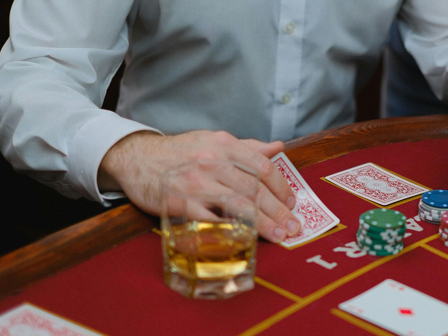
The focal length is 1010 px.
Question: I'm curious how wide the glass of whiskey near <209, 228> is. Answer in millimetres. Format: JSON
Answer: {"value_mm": 69}

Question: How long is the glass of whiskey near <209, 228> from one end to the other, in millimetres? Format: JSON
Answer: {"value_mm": 99}

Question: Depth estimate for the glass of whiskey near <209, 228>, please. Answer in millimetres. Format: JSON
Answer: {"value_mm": 742}

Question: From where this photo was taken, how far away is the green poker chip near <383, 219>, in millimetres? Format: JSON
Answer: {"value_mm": 782}

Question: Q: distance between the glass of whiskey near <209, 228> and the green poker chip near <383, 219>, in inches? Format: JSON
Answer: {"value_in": 5.4}

